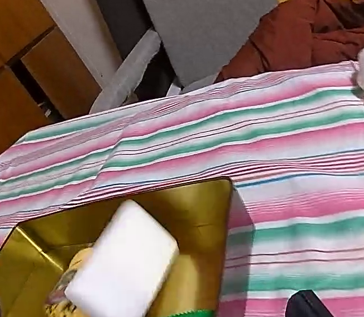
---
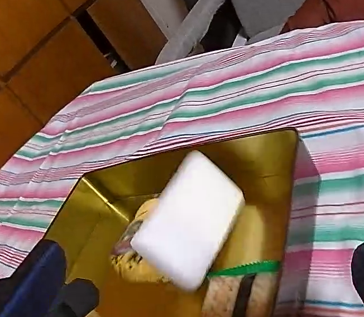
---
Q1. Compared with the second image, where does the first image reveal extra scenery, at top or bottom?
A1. top

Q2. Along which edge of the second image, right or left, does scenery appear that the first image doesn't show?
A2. left

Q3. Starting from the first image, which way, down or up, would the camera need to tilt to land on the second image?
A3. down

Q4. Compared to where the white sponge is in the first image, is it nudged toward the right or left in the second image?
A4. right

